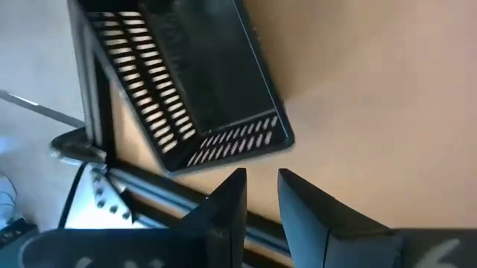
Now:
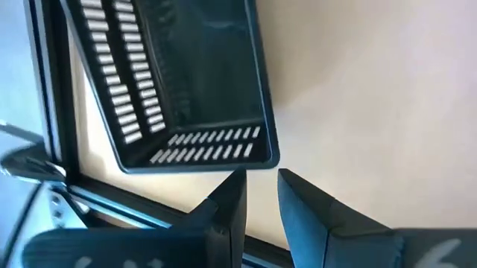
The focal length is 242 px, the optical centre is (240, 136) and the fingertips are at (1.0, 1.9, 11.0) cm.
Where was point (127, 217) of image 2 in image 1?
[159, 198]
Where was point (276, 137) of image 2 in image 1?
[289, 125]
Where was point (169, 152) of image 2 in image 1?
[202, 153]
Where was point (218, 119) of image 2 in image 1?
[240, 116]
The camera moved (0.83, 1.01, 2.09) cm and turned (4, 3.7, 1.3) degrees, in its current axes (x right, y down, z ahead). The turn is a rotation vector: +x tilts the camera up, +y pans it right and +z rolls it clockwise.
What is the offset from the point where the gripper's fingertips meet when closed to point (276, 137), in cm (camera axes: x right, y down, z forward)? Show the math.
Match in image 1: (289, 125)
Lens distortion: small
With the camera's turn undone = (289, 125) rotated by (-4, -3.7, -1.3) degrees = (273, 141)
Parallax in y = 141 - 137 = 4 px, too small to triangulate
Depth ~ 14.9 cm
Right of the camera = (x - centre x) * depth / focal length = (276 - 240) * 14.9 / 242 = 2.2 cm
Down from the camera = (y - centre y) * depth / focal length = (137 - 136) * 14.9 / 242 = 0.1 cm
From the fingertips = (right, down, depth) - fingertips = (2.2, 0.1, 14.9) - (1.0, 1.9, 11.0) = (1.2, -1.8, 3.9) cm
Between the fingers? no
